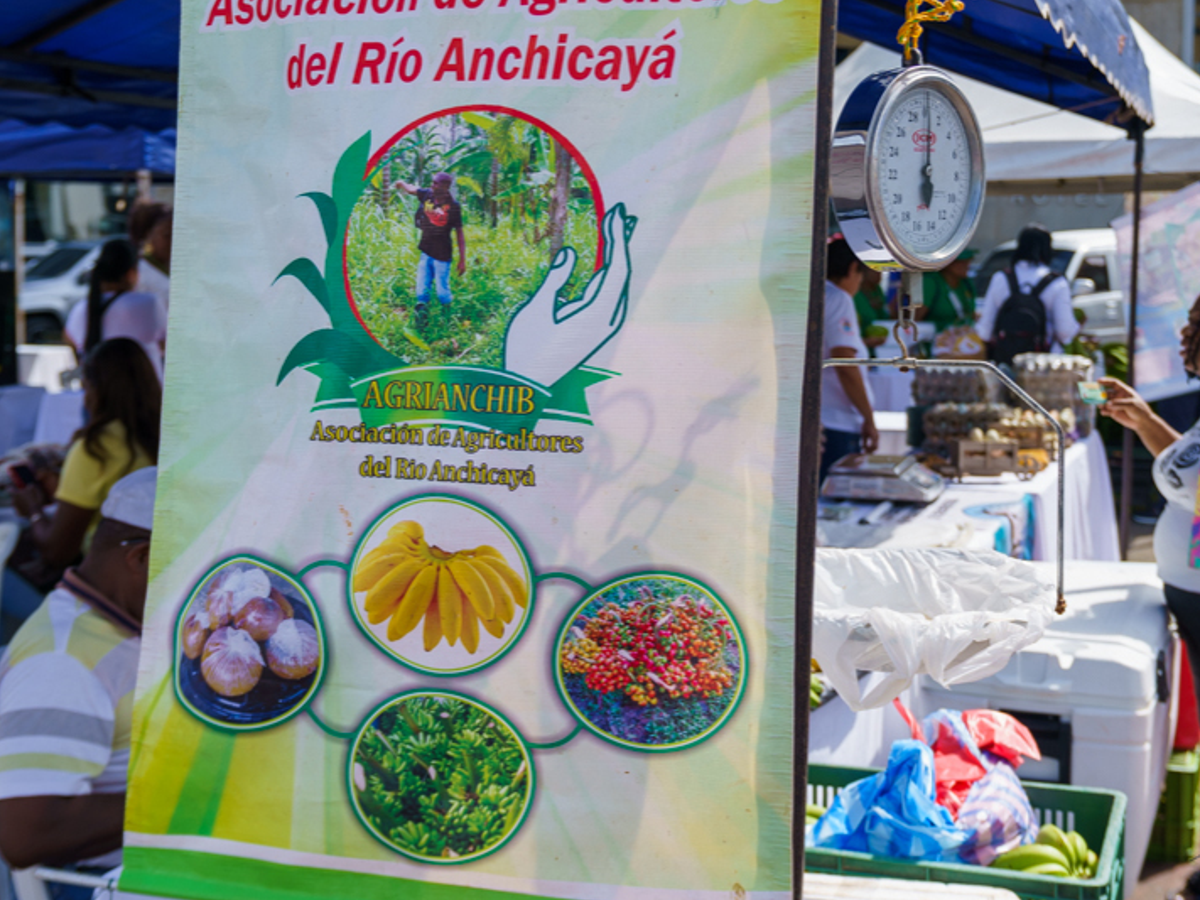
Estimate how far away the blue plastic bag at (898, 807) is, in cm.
240.2
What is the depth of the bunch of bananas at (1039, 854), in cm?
237.7
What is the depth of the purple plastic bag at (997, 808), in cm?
240.2
